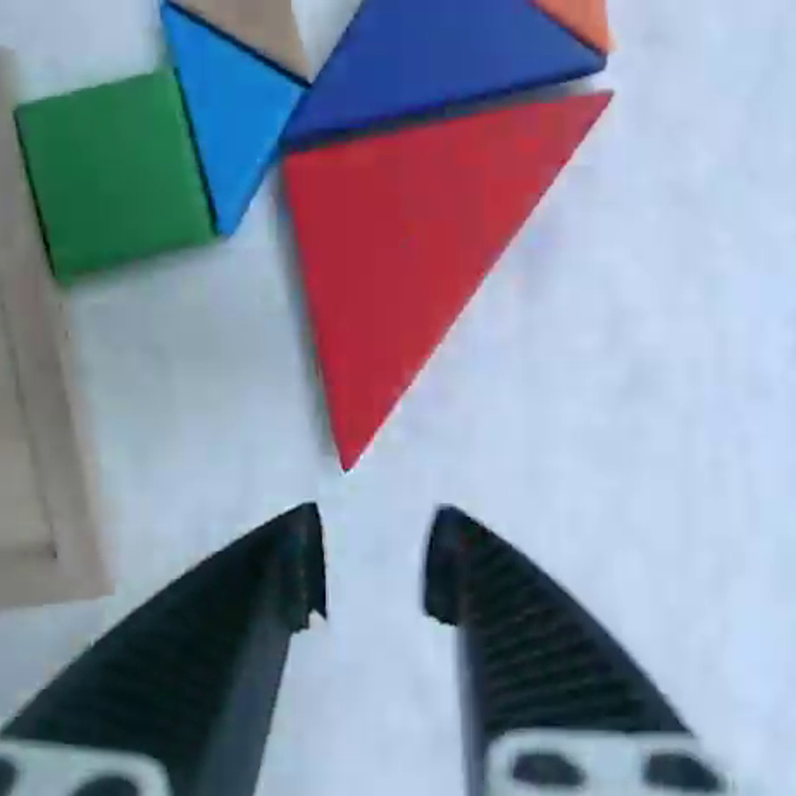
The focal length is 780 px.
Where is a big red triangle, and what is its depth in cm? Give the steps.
Pixel: (416, 242)
Edge pixels: (296, 153), (480, 282)
Apparent size = √((480 - 296)² + (282 - 153)²) = 225 px
Real size ≈ 4.9 cm
Distance = focal length · real size / apparent size = 780 · 4.9 / 225 = 17.0 cm
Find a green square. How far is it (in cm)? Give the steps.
Pixel: (114, 169)
Edge pixels: (93, 88), (136, 258)
Apparent size = √((136 - 93)² + (258 - 88)²) = 175 px
Real size ≈ 3.6 cm
Distance = focal length · real size / apparent size = 780 · 3.6 / 175 = 16.0 cm
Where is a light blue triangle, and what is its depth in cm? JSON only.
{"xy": [228, 104], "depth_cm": 16.8}
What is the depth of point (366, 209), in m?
0.17
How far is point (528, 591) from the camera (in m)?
0.11
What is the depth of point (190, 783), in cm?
7.8
